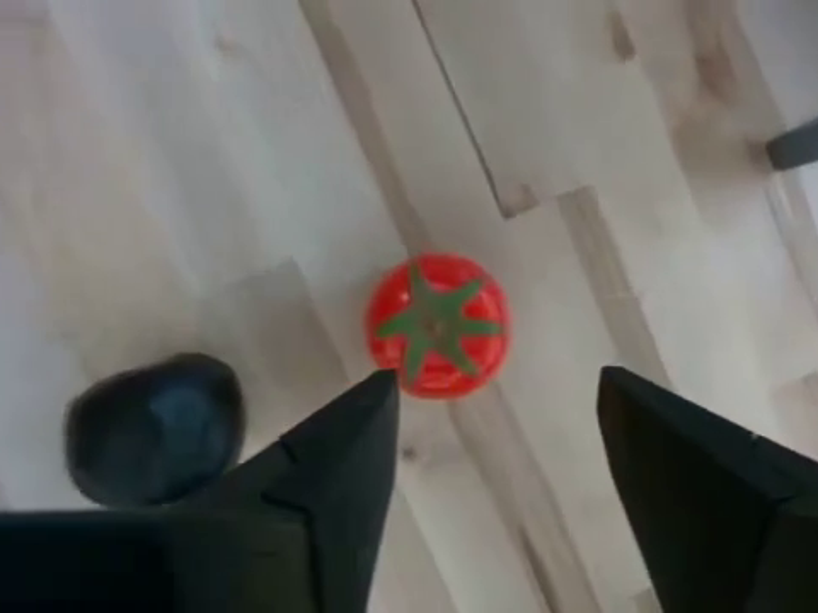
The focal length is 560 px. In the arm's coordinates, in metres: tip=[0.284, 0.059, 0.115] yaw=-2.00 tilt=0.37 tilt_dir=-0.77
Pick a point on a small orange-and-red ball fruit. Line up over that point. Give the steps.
Small orange-and-red ball fruit: pixel (437, 322)
Where the gripper would land: (460, 354)
Offset right in the image: about -0.007 m
Offset up in the image: about 0.011 m
Image right, in the arm's axes = (cos(yaw), sin(yaw)) = (cos(-2.00), sin(-2.00)) = (-0.416, -0.909)
Image up, in the arm's axes = (-sin(yaw), cos(yaw)) = (0.909, -0.416)
Move = offset right * image right + offset up * image up = -0.007 * (-0.416, -0.909) + 0.011 * (0.909, -0.416) = (0.013, 0.002) m
New position = tip + move = (0.284, 0.059) + (0.013, 0.002) = (0.297, 0.061) m
Length of the move = sqrt(0.013^2 + 0.002^2) = 0.013 m
Lined up to begin with (within 0.02 m)? 0.013 < 0.02, so yes
